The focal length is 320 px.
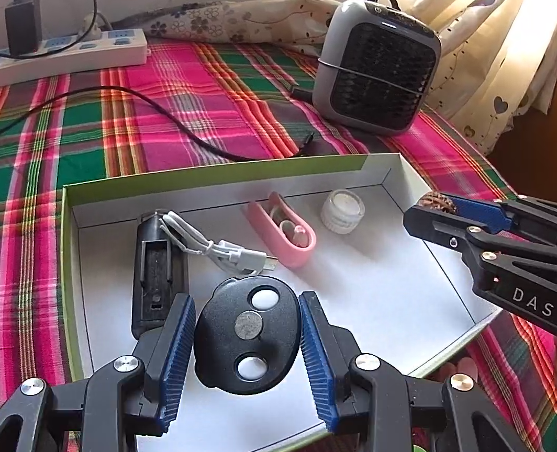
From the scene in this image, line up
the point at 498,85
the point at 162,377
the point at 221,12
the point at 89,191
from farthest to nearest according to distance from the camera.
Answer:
the point at 498,85
the point at 221,12
the point at 89,191
the point at 162,377

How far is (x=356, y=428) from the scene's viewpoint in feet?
0.222

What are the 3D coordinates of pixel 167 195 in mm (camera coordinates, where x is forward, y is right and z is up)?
(176, -63, 17)

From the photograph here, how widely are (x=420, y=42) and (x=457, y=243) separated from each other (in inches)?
8.30

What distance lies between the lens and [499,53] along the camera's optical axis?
582mm

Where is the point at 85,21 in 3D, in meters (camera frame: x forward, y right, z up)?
(0.286, -0.231, 0.255)

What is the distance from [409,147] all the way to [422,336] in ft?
0.765

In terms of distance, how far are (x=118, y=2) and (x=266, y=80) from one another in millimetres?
254

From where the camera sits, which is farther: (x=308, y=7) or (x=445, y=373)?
(x=308, y=7)

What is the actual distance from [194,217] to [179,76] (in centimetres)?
20.7

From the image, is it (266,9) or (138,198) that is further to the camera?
(266,9)

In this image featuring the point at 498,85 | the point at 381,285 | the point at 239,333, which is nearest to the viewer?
the point at 239,333

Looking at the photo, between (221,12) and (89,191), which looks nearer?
(89,191)

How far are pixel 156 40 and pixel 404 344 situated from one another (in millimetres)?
461

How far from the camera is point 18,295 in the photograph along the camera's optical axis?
0.128 metres

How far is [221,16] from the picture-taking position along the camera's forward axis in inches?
14.82

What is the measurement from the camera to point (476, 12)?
40.4cm

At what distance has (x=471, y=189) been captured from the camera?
0.330m

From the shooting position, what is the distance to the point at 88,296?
0.141 m

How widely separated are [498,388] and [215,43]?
51.5 centimetres

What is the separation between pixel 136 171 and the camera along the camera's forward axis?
0.203 m

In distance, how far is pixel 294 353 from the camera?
0.106 m

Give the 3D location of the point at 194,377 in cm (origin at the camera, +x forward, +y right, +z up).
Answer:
(13.4, -3.7, -7.0)
